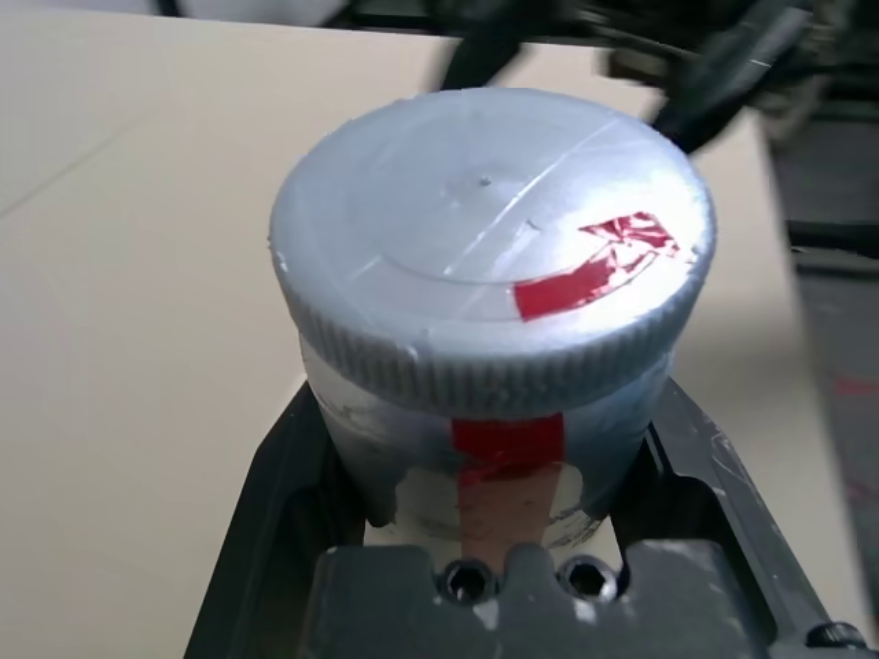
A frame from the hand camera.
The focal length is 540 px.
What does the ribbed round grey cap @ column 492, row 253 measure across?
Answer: Close to 5.2 cm.
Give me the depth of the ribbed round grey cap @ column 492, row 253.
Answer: The depth is 6.3 cm.
